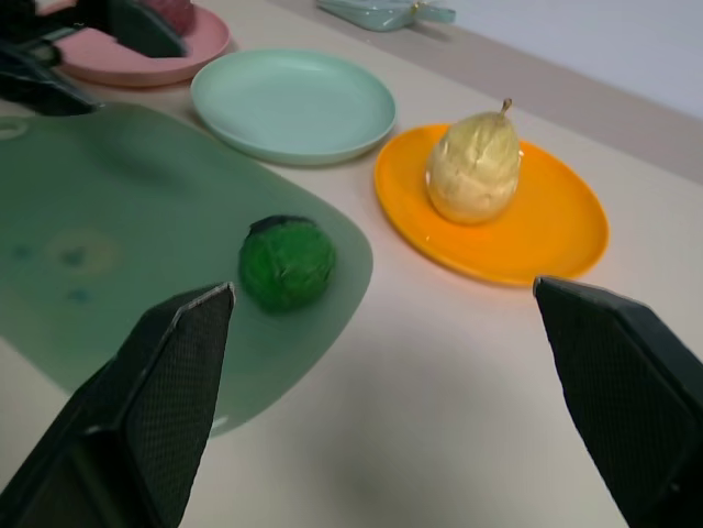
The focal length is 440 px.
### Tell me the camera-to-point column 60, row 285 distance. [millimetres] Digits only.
262

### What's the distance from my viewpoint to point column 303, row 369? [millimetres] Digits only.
246

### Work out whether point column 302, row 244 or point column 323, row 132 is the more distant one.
point column 323, row 132

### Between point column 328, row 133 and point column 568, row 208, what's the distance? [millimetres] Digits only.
221

